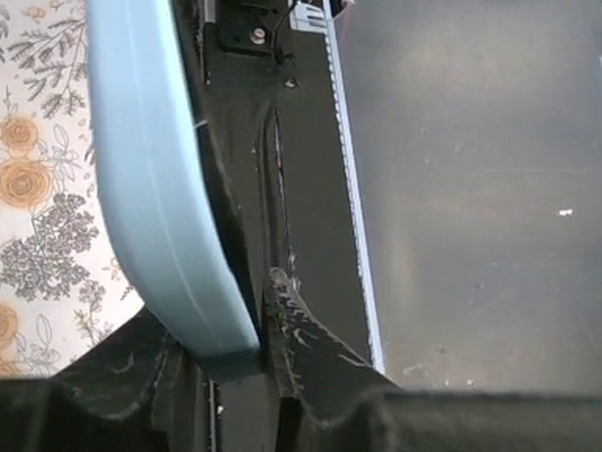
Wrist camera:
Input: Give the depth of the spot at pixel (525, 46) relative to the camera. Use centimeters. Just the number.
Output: 68.6
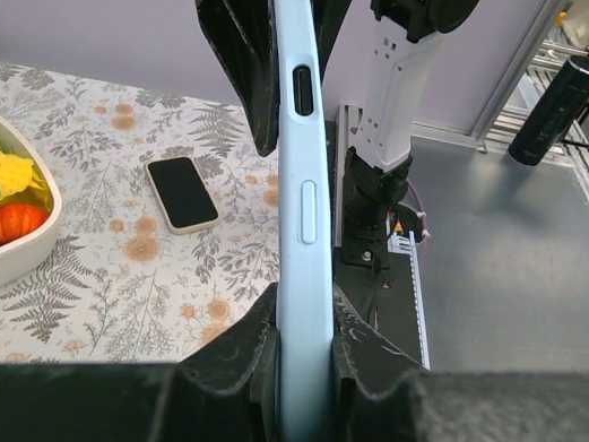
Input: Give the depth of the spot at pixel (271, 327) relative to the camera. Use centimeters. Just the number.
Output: 10.3
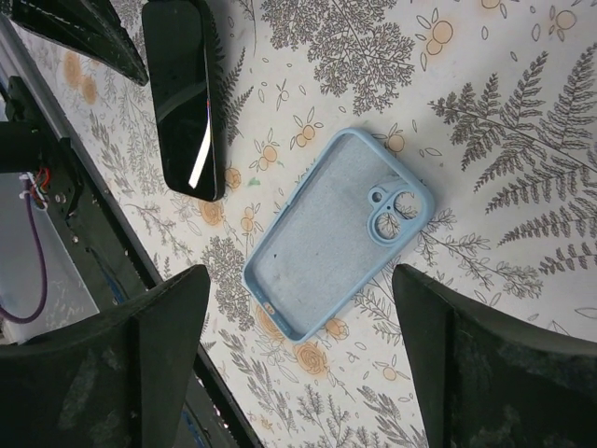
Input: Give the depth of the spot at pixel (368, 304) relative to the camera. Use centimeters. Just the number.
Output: 24.2
